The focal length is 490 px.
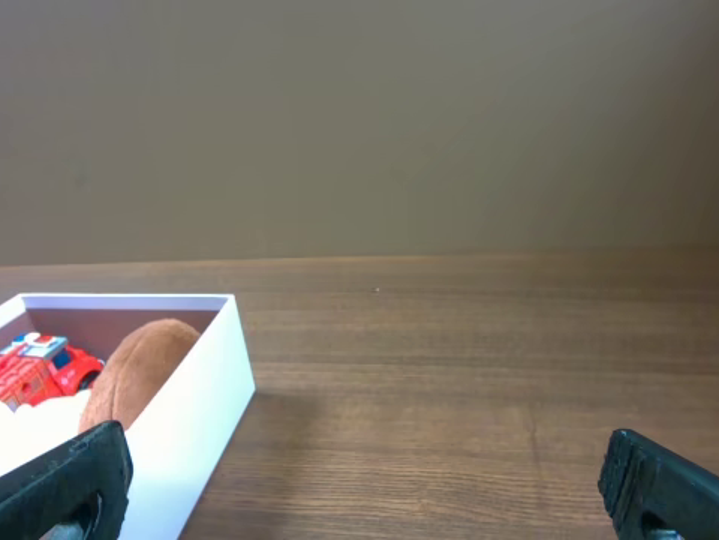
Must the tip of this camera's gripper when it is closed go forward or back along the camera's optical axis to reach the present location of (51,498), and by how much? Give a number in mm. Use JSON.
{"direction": "back", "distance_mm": 22}

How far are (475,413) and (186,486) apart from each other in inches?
8.02

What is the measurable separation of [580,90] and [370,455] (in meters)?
0.434

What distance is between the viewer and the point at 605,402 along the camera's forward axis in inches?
14.11

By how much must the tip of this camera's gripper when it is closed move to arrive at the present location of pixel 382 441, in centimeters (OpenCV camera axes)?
(1.4, 8.7, 25.0)

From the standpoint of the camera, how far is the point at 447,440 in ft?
1.118

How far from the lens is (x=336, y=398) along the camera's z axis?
0.391 meters

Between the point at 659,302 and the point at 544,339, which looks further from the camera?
the point at 659,302

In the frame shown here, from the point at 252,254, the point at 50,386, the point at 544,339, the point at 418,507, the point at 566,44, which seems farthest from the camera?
the point at 252,254

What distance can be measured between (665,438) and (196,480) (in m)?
0.313

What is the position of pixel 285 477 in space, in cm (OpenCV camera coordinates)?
(-4.9, 13.8, 32.4)

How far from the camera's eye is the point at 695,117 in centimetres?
51.1

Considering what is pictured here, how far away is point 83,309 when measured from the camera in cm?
39.4

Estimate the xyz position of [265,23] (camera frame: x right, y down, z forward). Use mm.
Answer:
(-100, -265, 523)

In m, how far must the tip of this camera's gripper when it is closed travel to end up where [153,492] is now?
0.217

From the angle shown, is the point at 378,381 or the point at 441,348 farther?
the point at 441,348

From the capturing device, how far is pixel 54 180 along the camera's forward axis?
64.0cm

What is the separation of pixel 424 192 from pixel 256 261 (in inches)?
9.36

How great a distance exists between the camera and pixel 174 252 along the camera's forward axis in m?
0.668

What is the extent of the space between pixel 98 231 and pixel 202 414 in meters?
0.456

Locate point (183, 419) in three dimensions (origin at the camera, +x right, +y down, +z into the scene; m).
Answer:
(-0.104, 0.089, 0.292)

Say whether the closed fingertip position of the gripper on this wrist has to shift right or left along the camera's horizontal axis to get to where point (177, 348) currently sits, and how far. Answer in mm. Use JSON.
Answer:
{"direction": "left", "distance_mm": 125}

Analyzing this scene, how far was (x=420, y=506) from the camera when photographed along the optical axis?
294 millimetres

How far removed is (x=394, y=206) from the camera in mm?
600

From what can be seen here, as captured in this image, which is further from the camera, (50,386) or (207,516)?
(50,386)

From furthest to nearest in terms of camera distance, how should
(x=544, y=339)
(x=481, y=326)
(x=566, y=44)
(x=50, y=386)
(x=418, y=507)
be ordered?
(x=566, y=44)
(x=481, y=326)
(x=544, y=339)
(x=50, y=386)
(x=418, y=507)

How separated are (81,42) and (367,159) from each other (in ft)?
1.147
